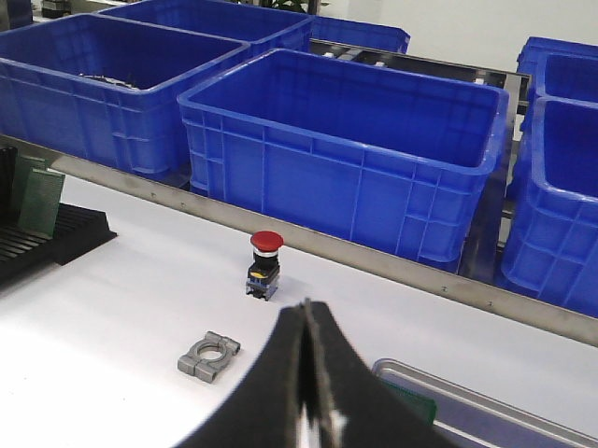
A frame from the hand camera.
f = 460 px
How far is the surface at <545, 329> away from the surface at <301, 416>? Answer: 549 millimeters
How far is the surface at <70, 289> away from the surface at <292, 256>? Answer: 268 millimeters
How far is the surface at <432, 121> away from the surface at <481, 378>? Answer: 432 millimeters
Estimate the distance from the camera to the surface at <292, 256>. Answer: 620 millimeters
